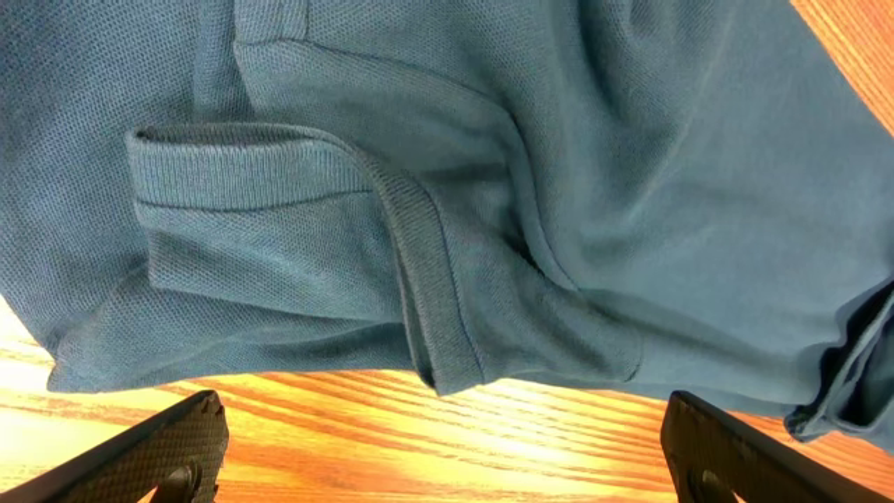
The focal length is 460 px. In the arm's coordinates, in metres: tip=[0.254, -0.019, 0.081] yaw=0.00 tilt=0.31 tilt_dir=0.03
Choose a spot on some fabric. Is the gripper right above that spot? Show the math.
Fabric: at (479, 190)
Where the gripper would land: (377, 251)
Gap right in the picture ≈ 0.042 m
Gap up in the picture ≈ 0.017 m
Picture right, in the arm's axes = (cos(yaw), sin(yaw)) = (cos(0.00), sin(0.00)) = (1.000, 0.000)
Picture up, in the arm's axes = (-sin(yaw), cos(yaw)) = (0.000, 1.000)
Move = gap right × picture right + gap up × picture up = 0.042 × (1.000, 0.000) + 0.017 × (0.000, 1.000) = (0.042, 0.017) m
Target = tip + move = (0.254, -0.019) + (0.042, 0.017) = (0.296, -0.002) m
Distance to move = √(0.042² + 0.017²) = 0.045 m
Lined up (within 0.02 m)? 0.045 ≥ 0.02, so no
